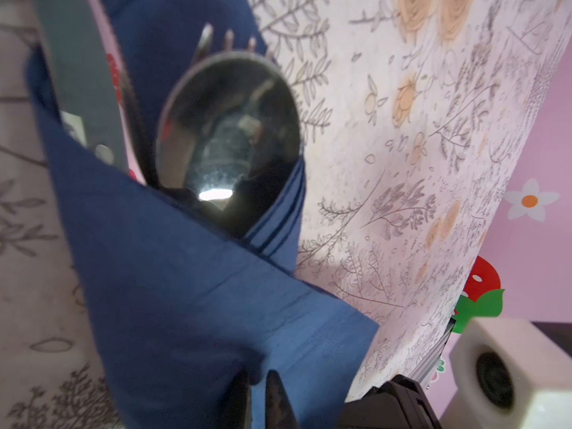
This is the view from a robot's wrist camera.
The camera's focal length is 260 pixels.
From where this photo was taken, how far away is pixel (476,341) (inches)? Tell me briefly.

From where the picture was taken, pixel (476,341) is about 4.2 in away.

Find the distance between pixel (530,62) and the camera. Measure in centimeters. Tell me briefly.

The z-distance from the camera to pixel (530,62) is 27.9 cm.

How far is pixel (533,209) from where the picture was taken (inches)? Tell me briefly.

Relative to the camera, pixel (533,209) sits at a depth of 18.3 in.

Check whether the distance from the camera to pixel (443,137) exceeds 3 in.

Yes

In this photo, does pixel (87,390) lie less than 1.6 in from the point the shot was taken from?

No

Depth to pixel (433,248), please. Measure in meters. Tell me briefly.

Along the camera's viewing axis, pixel (433,248) is 0.265 m out.

